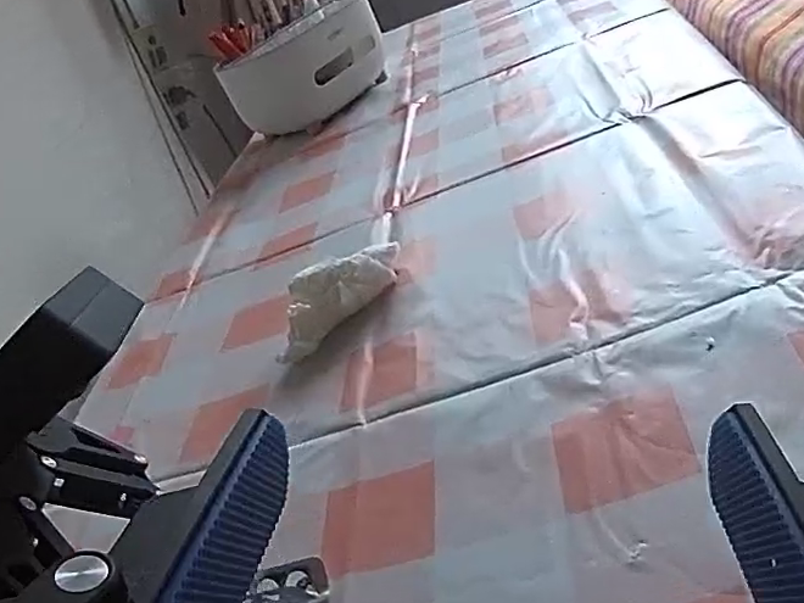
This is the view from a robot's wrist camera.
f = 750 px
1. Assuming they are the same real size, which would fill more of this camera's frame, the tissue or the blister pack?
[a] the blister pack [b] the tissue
a
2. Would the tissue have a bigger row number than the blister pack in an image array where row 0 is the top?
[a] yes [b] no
b
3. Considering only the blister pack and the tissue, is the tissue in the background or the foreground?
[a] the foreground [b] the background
b
